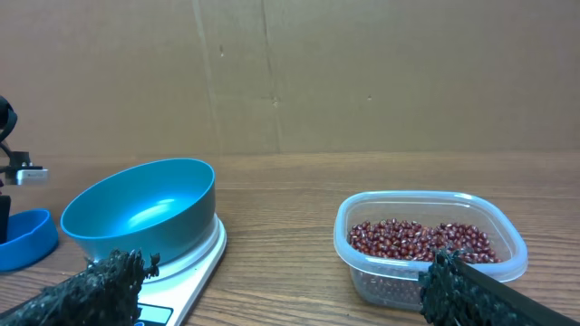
To grasp the scale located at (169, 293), the jaws have to slide left.
The side offset from the fingertips to the bowl located at (146, 211) works out to 20 centimeters to the left.
Moving straight along its axis, the tool tip reaches the level of the bowl located at (146, 211) after 27 centimeters.
In the camera picture, the vertical way to aim at the scale is down.
